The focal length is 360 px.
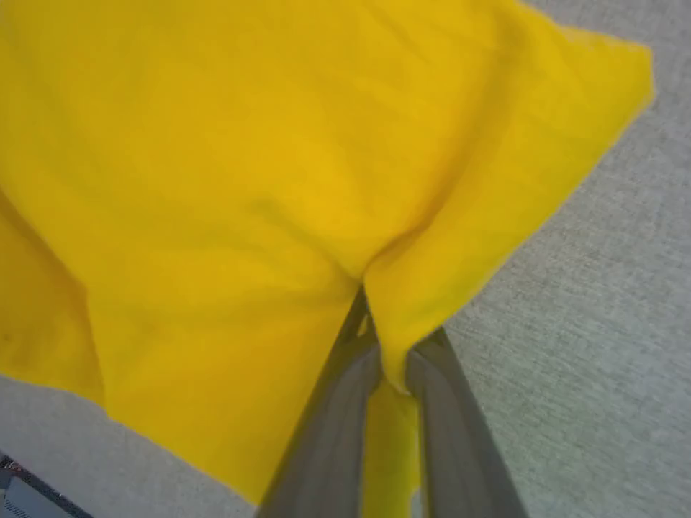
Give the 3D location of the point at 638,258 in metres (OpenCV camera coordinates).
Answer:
(0.078, 0.000, 0.087)

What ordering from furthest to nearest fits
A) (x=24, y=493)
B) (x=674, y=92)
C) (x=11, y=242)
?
(x=24, y=493) → (x=11, y=242) → (x=674, y=92)

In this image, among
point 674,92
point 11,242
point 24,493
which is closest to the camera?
point 674,92

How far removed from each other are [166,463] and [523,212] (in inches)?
5.65

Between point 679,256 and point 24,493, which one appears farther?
point 24,493

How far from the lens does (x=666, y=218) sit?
85 millimetres

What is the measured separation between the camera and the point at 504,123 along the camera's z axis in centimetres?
8.6

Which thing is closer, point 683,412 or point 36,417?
point 683,412

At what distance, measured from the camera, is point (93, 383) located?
12.6cm

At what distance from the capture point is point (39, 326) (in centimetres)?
12.9

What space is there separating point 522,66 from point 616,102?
1.06 inches

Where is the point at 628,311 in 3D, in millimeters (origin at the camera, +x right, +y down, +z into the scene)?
(76, 14, 88)

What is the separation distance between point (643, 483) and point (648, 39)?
12.2cm

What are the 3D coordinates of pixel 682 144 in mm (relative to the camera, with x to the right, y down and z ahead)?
(89, -30, 84)

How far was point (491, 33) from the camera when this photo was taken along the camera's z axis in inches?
3.50

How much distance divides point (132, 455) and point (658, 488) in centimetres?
16.9

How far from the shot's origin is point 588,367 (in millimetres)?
91

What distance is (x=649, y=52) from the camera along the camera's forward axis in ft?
0.281

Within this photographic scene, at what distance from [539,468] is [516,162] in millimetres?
86

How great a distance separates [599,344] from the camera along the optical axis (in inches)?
3.53

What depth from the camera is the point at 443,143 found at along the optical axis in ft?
0.309

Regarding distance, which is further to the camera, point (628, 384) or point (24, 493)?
point (24, 493)
